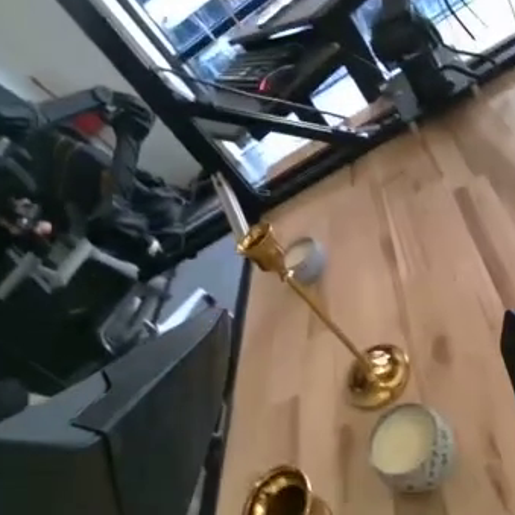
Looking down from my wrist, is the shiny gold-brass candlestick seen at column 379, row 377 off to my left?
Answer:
no
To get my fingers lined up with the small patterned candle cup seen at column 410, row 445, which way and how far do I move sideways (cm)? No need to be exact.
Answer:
The horizontal offset in the image from the tool tip to the small patterned candle cup seen at column 410, row 445 is 5 cm right.
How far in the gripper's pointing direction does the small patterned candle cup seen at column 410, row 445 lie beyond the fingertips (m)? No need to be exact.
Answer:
Ignoring sideways offset, the small patterned candle cup seen at column 410, row 445 is ahead of the fingertips along the approach axis by 0.19 m.
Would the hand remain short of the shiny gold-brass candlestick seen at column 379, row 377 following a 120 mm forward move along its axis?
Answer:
yes
